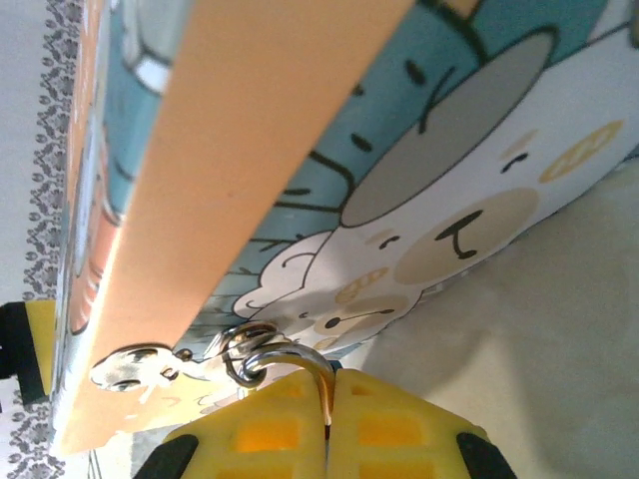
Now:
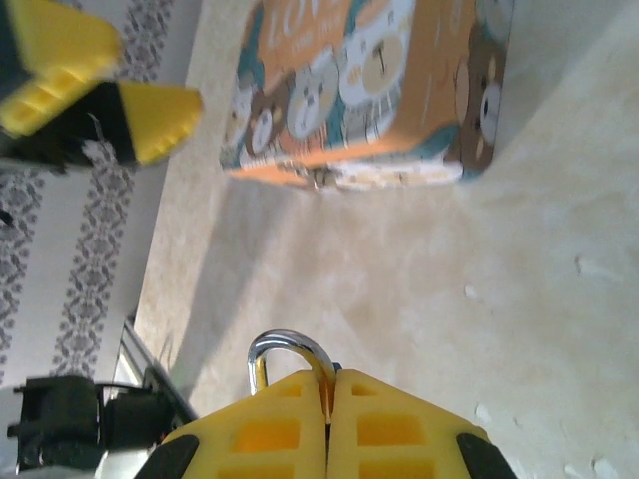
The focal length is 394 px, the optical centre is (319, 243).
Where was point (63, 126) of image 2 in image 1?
out of view
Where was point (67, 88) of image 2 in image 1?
out of view
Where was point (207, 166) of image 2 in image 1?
hidden
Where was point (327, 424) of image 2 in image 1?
on the gripper
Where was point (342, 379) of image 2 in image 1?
on the gripper
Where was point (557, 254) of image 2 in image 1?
out of view
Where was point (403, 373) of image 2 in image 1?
out of view
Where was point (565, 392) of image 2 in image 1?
out of view
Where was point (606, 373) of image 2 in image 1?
out of view
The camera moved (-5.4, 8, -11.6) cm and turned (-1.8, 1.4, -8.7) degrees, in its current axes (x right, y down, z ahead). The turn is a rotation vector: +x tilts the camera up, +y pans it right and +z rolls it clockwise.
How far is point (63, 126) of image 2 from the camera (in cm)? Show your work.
Match in image 1: out of view, so can't triangulate
Depth by eye ≈ 24.2 cm
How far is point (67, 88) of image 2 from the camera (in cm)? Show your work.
Match in image 1: out of view, so can't triangulate
Depth by eye ≈ 17.1 cm
